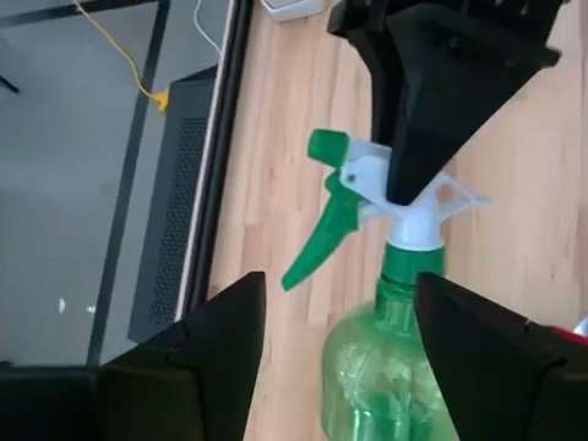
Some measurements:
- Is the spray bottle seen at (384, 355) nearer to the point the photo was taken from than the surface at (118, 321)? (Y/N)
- Y
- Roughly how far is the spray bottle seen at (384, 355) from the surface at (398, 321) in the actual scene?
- 0.018 m
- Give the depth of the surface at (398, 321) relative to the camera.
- 0.188 m
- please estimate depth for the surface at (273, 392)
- 0.431 m
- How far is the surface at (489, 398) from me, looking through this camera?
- 0.069 m
